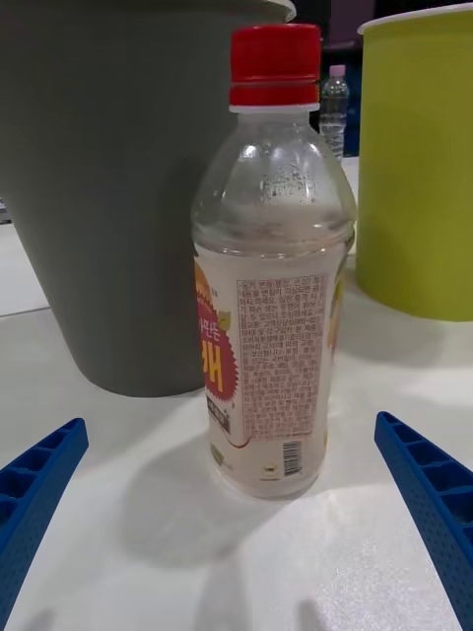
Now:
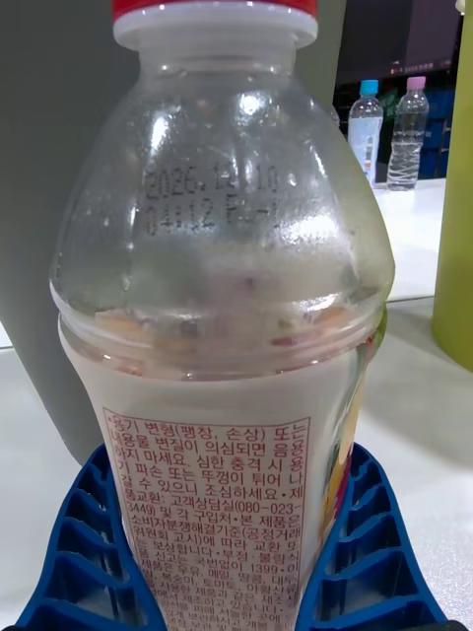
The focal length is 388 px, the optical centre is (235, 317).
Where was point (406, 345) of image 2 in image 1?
hidden
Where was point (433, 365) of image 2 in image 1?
[357, 301]
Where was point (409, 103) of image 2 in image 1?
[332, 88]
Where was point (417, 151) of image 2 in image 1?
[341, 131]
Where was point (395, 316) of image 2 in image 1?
hidden
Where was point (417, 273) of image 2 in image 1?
hidden
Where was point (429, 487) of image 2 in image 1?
[355, 374]
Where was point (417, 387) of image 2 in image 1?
[346, 316]
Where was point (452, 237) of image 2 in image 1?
[366, 204]
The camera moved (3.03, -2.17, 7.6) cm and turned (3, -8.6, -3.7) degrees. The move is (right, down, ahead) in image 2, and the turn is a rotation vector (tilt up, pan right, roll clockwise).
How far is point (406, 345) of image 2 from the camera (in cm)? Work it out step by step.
Same point in image 1: hidden, so can't triangulate
Estimated depth ≈ 30.7 cm
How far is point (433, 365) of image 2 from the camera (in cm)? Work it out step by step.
Same point in image 1: (357, 301)
Lens distortion: small
With the camera's turn undone = (357, 301) rotated by (-3, 8.6, 3.7) degrees = (425, 331)
Disparity in y = 331 - 365 = -34 px
Pixels from centre = 331 - 317 = 14 px
Depth = (focal length * move down - pixels from centre * move ahead) / disparity = (388 * (-2.17) - 14 * 7.6) / (-34) = (-841.96 - 106.4) / (-34) = -948.36 / (-34) = 27.9 cm
